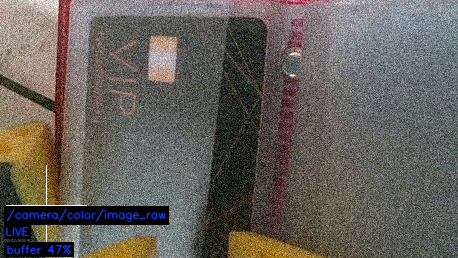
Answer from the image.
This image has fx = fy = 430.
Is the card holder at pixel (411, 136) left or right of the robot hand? Right
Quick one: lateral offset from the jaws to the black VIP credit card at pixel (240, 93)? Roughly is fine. Right by 1 cm
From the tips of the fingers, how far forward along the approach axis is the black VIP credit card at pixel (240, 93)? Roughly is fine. 2 cm
